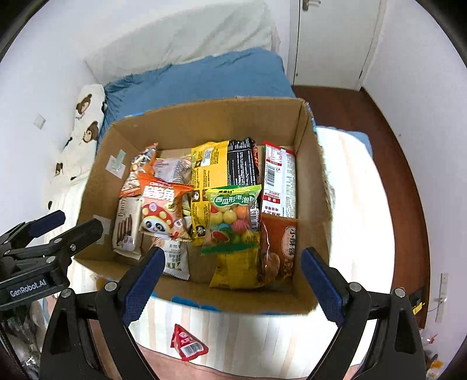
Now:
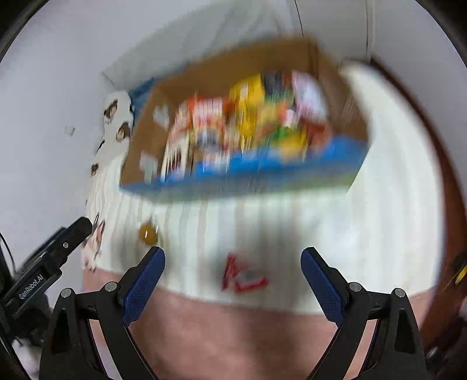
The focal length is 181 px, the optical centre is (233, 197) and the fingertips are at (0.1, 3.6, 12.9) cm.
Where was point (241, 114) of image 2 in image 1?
[197, 193]
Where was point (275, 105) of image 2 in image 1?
[236, 197]
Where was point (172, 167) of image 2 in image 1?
[123, 239]
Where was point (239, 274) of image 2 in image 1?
[183, 344]
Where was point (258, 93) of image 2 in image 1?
[221, 170]
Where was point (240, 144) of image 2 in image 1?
[191, 235]
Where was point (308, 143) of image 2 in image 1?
[263, 255]
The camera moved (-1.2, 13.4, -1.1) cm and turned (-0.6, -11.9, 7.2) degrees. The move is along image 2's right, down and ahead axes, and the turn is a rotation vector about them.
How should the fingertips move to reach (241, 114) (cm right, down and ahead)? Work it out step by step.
In image 1: (197, 193)
Lens distortion: too large to triangulate
Depth by eye ≈ 27.3 cm
Right of the camera ≈ 1.4 cm
Down from the camera ≈ -13.5 cm
Offset = (right, down, depth) − fingertips = (1.4, -13.5, 27.3) − (0.1, 3.6, 12.9) = (1.3, -17.1, 14.4) cm
If I closed now, would that point be between the fingertips? no
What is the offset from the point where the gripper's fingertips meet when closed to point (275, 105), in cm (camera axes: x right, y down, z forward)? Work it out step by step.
In image 1: (236, 197)
Lens distortion: too large to triangulate
Depth by eye ≈ 24.5 cm
Right of the camera ≈ 6.4 cm
Down from the camera ≈ -14.0 cm
Offset = (right, down, depth) − fingertips = (6.4, -14.0, 24.5) − (0.1, 3.6, 12.9) = (6.3, -17.6, 11.6) cm
If I closed now, would that point be between the fingertips? no
